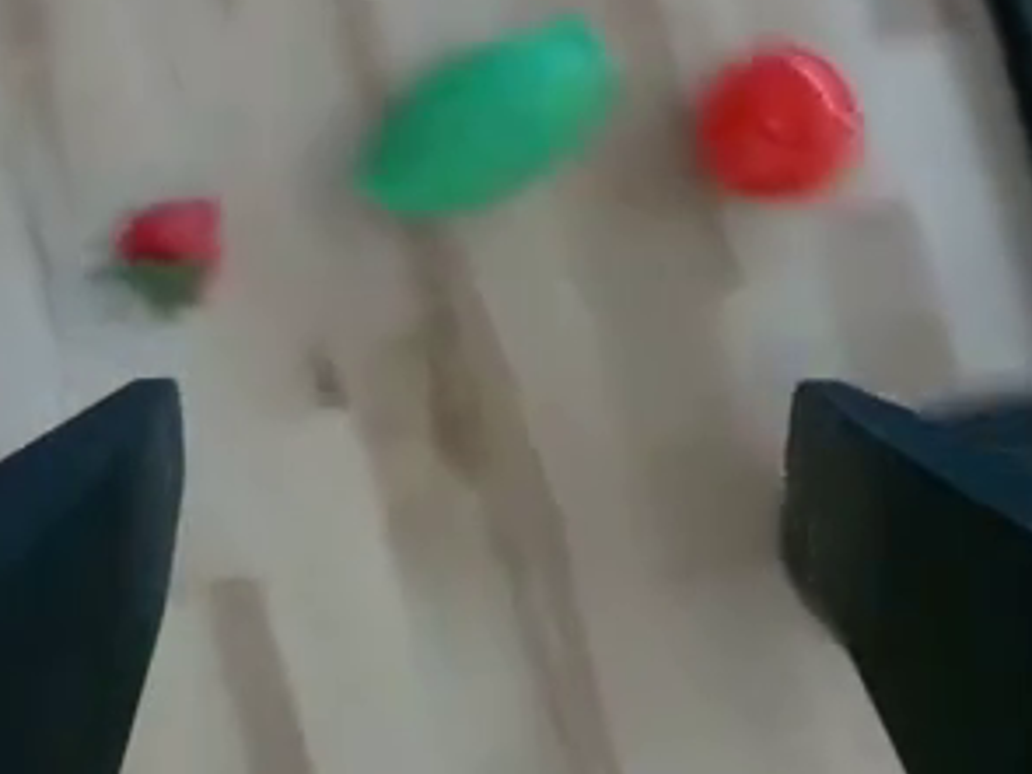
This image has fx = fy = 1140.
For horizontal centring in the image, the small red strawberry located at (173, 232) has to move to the right.
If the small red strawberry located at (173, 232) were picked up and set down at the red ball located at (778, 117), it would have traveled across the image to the right.
